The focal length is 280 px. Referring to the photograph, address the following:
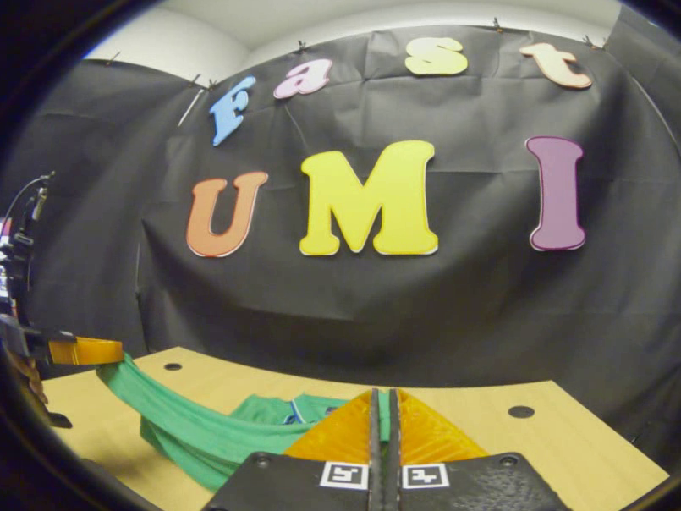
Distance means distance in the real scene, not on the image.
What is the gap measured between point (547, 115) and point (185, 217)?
3.740 feet

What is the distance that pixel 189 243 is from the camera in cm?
78.2

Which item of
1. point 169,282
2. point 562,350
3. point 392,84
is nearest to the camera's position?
point 562,350

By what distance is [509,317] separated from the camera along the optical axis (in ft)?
1.661

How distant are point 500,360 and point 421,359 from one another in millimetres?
195

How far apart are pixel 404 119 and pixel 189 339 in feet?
3.387

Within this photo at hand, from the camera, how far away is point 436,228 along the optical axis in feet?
1.853

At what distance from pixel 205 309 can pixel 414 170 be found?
2.488ft

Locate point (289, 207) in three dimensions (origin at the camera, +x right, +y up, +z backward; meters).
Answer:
(-0.139, 0.145, -0.711)

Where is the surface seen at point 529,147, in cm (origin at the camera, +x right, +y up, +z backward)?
(42.6, 30.4, -47.5)

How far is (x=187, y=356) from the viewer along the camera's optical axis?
70.3cm

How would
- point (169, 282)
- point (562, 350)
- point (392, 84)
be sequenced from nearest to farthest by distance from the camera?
point (562, 350)
point (392, 84)
point (169, 282)

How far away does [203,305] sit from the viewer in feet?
2.556

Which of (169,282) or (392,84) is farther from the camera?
(169,282)

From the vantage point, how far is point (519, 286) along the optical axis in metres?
0.495

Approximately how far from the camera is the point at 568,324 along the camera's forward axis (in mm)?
439

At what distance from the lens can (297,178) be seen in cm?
71.6

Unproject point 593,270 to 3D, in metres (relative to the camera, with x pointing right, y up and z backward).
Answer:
(0.565, -0.028, -0.411)

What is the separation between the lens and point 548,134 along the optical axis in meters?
0.456

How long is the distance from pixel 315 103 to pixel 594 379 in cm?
118.6

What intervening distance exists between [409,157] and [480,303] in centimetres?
42.3

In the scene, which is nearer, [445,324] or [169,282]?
[445,324]
